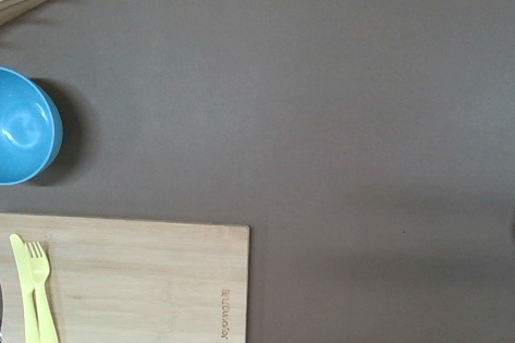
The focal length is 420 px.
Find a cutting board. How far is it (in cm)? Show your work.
Pixel: (160, 286)
Opposite edges: (2, 299), (245, 312)
Span in the image = sqrt((245 - 2)^2 + (312 - 299)^2) = 243 px
Real span ≈ 32.5 cm
Depth = focal length * real span / span in the image = 420 * 32.5 / 243 = 56.2 cm
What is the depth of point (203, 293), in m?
0.553
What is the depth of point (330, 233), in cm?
55.3
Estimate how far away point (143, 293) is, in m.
0.555
